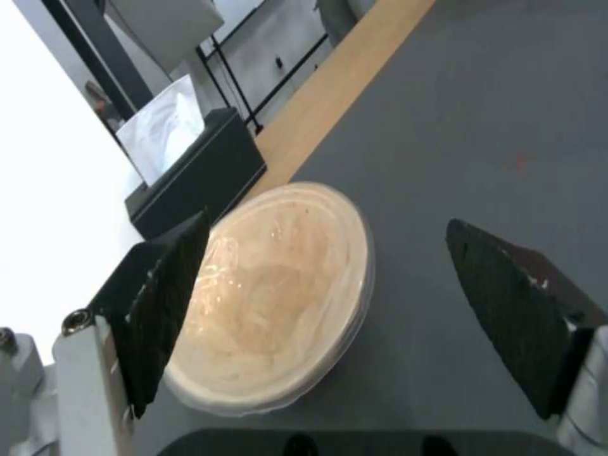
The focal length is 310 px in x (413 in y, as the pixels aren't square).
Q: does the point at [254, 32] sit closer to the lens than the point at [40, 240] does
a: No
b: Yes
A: a
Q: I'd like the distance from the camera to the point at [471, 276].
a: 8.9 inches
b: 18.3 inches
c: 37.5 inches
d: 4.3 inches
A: d
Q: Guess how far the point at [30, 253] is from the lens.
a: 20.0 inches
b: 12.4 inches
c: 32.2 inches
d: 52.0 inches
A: a
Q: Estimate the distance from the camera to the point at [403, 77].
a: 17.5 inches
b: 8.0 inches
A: a
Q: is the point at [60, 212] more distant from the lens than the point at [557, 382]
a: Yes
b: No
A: a
